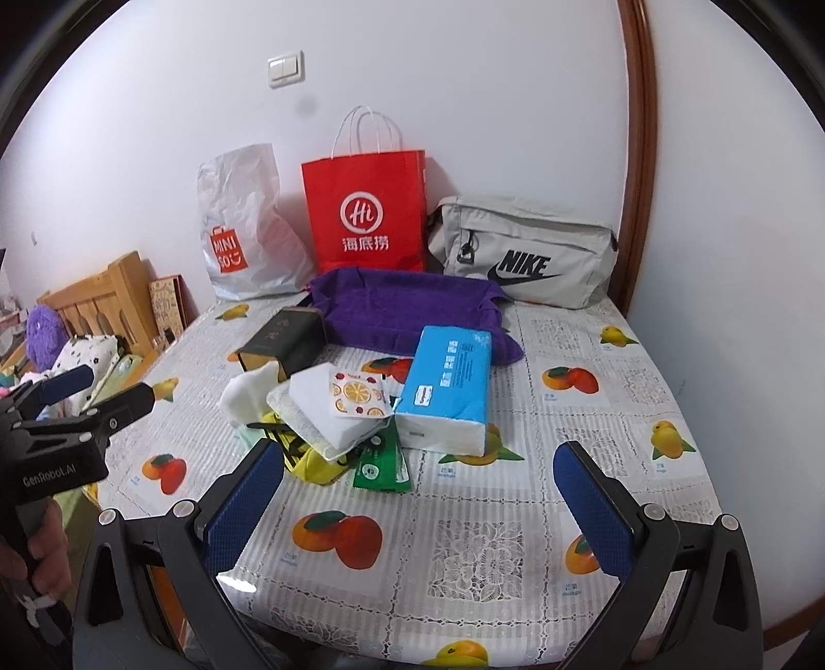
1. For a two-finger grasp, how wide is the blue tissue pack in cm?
8.4 cm
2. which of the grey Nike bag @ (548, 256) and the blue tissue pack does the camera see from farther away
The grey Nike bag
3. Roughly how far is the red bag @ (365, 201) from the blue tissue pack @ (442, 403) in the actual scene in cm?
43.8 cm
